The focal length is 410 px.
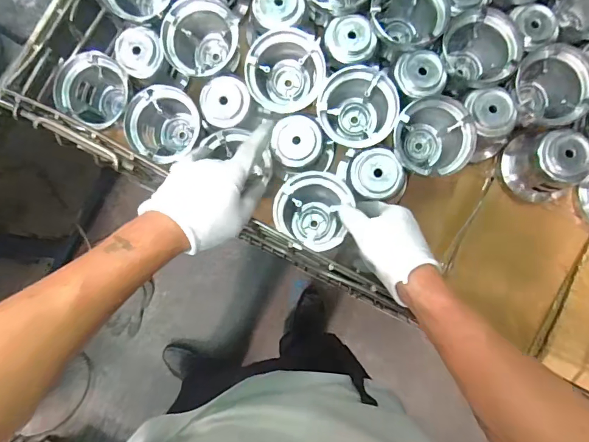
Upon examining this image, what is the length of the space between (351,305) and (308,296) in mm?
133

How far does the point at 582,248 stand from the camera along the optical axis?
537 mm

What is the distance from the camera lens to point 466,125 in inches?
18.91

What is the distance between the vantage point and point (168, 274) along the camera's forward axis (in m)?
1.27

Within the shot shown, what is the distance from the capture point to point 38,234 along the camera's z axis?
1.03 metres

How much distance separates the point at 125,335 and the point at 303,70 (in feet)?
3.48

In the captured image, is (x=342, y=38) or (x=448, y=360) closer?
(x=448, y=360)

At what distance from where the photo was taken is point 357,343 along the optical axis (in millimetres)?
1248

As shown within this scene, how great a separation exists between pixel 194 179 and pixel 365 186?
8.13 inches

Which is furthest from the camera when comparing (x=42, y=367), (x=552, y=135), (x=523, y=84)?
(x=523, y=84)

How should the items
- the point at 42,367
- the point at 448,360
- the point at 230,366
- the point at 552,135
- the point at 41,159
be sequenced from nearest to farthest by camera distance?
the point at 42,367, the point at 448,360, the point at 552,135, the point at 41,159, the point at 230,366

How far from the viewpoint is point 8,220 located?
0.95 meters

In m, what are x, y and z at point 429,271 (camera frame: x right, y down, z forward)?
(0.125, 0.047, 0.382)

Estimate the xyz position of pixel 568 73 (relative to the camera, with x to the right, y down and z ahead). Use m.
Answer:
(0.327, -0.176, 0.493)

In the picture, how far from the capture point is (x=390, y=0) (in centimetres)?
52.6

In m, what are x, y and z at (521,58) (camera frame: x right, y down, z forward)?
(0.266, -0.189, 0.481)

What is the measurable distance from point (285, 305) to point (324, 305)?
125mm

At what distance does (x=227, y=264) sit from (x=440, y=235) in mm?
828

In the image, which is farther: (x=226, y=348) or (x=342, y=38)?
(x=226, y=348)

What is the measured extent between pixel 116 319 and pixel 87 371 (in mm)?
170

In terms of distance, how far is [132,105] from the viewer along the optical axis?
0.50m

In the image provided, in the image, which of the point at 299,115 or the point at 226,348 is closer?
the point at 299,115

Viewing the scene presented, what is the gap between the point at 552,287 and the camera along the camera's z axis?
1.775ft
